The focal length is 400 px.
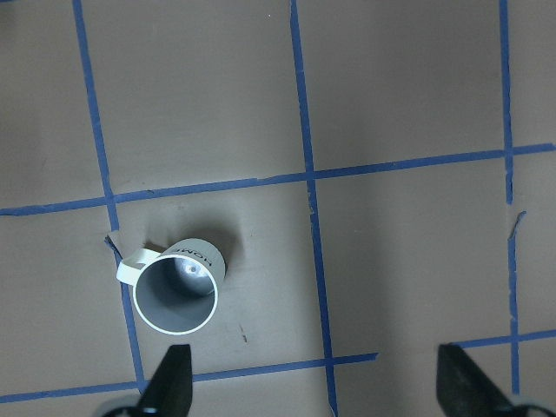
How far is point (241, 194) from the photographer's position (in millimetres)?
482

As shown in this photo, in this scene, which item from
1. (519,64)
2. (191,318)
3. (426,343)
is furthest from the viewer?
(426,343)

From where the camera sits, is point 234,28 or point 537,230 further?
point 537,230

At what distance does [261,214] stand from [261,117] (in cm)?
11.4

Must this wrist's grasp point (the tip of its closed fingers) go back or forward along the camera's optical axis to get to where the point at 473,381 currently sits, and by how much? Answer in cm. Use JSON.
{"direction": "back", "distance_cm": 4.2}

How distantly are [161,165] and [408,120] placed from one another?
297 millimetres

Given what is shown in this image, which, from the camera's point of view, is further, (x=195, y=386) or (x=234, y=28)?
(x=195, y=386)

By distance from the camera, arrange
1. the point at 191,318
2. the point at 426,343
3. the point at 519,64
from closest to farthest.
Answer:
1. the point at 191,318
2. the point at 519,64
3. the point at 426,343

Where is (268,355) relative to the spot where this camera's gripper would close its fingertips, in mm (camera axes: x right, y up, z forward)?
(-28, -129, 349)

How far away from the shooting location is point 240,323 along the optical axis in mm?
504

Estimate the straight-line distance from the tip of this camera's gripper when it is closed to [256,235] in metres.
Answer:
0.33

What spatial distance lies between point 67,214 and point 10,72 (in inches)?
6.78

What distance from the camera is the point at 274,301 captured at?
50.1 cm

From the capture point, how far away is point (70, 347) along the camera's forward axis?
0.50 meters

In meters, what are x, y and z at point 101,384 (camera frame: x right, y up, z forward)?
(-0.230, -0.225, 0.510)

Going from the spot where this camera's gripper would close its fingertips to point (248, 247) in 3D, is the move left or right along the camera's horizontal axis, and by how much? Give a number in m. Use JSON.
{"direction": "left", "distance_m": 0.053}

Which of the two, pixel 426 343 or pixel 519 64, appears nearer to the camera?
pixel 519 64

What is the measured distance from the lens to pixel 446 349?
0.458ft

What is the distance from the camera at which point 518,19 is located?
0.46 meters

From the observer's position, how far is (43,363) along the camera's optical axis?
50.5cm

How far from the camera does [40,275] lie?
0.49 metres

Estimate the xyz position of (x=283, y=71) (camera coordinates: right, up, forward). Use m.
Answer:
(0.002, 0.157, 0.463)

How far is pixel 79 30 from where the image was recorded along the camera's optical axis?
0.45 metres

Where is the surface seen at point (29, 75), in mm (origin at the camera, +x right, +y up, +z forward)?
(-289, 152, 457)

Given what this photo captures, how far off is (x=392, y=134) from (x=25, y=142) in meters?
0.43

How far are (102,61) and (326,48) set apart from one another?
0.26 meters

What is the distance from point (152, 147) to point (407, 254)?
33.4 centimetres
